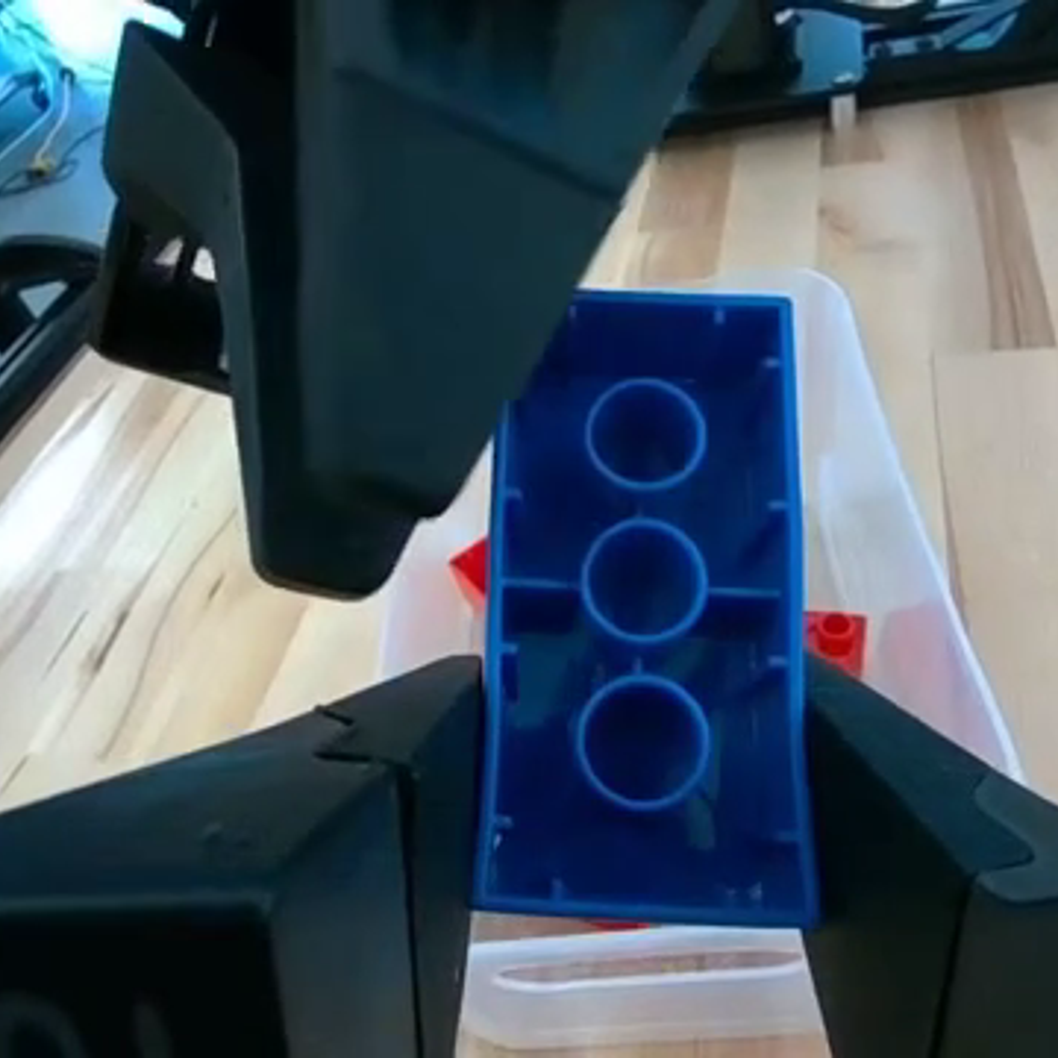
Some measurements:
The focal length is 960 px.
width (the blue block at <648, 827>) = 1.3 inches
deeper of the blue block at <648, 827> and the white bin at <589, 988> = The white bin
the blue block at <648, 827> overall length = 2.6 inches
